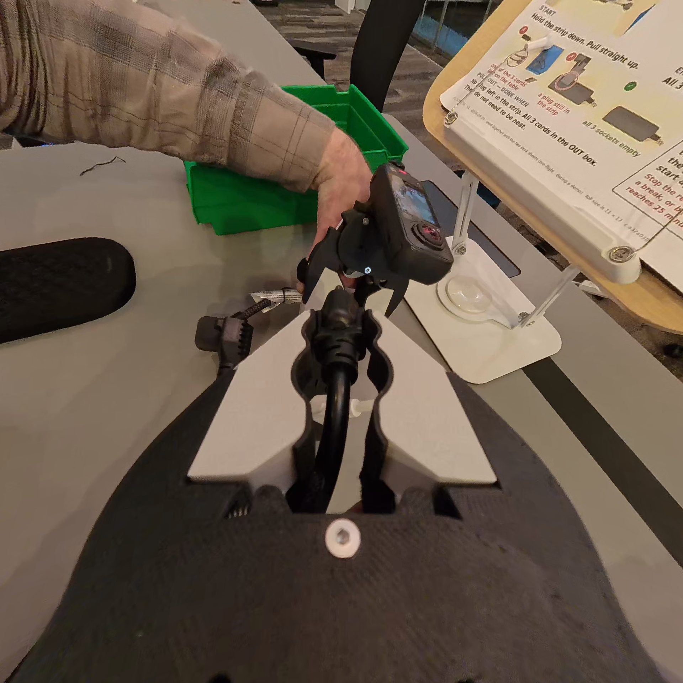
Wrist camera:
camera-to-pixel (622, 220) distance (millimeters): 199
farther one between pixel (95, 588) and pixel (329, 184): pixel (329, 184)
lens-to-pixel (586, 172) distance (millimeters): 216
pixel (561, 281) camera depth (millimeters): 264
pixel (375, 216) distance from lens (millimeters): 223
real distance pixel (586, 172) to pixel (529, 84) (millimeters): 104
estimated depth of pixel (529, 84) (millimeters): 250
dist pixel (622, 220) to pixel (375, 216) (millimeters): 170
